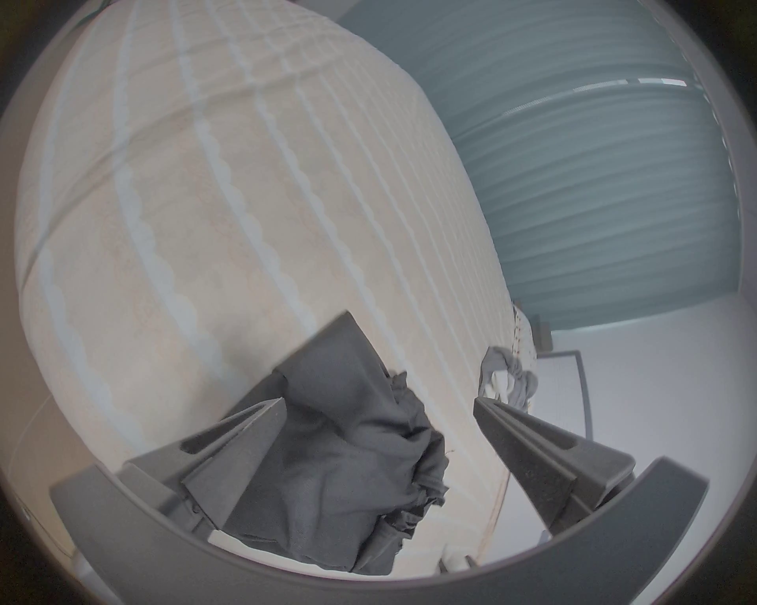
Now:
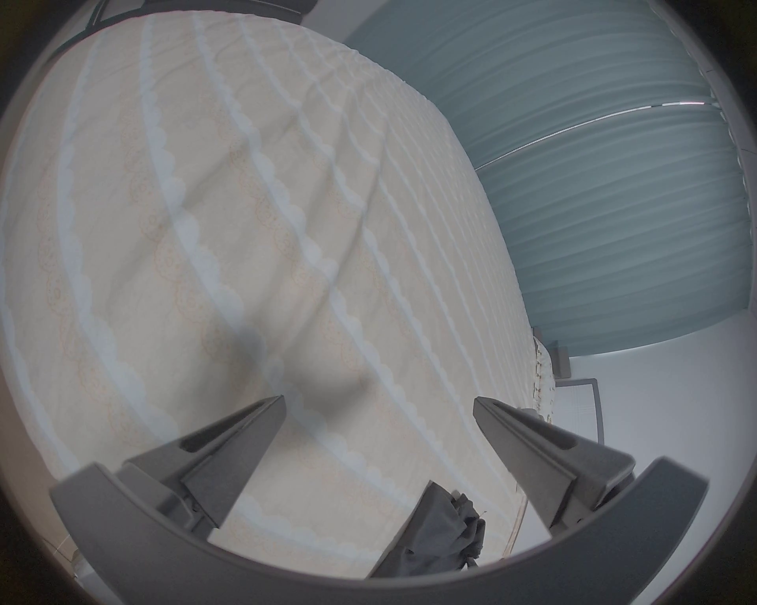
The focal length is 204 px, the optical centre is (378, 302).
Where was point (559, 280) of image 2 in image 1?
[538, 249]
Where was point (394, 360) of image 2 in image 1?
[302, 151]
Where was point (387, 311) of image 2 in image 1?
[304, 124]
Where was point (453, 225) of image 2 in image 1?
[402, 133]
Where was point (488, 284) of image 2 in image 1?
[446, 201]
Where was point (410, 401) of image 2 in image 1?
[315, 191]
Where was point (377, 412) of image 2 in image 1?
[272, 172]
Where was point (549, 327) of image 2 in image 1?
[529, 299]
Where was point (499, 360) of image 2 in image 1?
[460, 273]
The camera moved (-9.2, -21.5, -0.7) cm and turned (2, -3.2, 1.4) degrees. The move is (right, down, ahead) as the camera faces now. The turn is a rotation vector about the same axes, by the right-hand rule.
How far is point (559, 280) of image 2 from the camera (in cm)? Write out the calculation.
Same point in image 1: (538, 249)
Lens distortion: too large to triangulate
Depth ≈ 118.6 cm
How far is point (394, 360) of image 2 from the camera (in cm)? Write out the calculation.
Same point in image 1: (302, 151)
Lens distortion: too large to triangulate
Depth ≈ 20.2 cm
